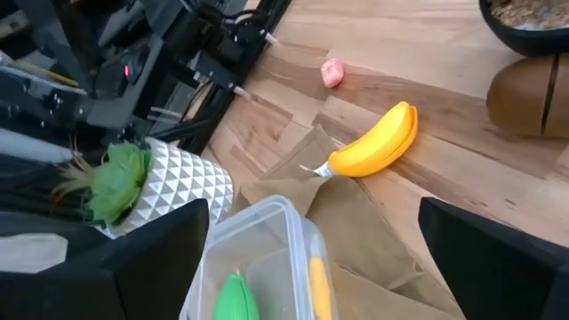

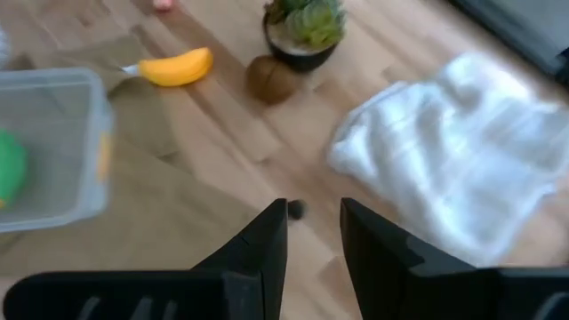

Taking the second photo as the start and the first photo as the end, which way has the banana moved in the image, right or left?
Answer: right
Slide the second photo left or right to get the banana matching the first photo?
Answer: right
